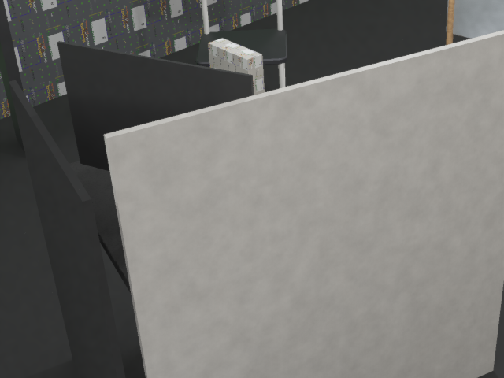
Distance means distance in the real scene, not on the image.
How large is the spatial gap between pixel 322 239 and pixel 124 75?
0.641m

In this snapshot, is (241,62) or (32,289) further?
(32,289)

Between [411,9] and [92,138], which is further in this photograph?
[411,9]

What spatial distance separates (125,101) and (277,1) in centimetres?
226.3

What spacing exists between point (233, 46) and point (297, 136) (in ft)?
2.150

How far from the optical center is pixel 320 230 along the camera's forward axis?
6.835 ft

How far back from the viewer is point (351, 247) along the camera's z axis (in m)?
2.159

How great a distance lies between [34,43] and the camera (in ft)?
15.090

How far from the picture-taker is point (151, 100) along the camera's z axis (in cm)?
201.8

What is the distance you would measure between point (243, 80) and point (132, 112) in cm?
36.5

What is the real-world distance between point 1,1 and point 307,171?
7.760 ft

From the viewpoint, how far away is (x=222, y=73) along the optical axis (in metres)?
1.864

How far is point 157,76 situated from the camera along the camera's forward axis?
1970 mm

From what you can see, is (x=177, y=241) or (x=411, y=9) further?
(x=411, y=9)

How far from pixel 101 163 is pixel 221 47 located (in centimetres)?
53.3

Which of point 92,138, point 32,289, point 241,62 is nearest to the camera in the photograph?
point 92,138

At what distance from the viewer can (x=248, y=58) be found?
7.814 ft

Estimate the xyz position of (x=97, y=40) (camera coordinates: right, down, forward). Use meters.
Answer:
(-0.916, -0.879, 4.884)

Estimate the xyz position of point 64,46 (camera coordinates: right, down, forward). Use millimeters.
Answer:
(-472, -359, 2084)

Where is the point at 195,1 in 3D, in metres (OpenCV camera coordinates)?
(-0.362, -1.204, 5.309)

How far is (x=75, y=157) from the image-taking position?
4.160 meters

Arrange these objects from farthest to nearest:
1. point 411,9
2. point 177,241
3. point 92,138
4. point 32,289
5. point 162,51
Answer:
point 411,9 → point 162,51 → point 32,289 → point 92,138 → point 177,241

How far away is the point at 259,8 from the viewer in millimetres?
5727
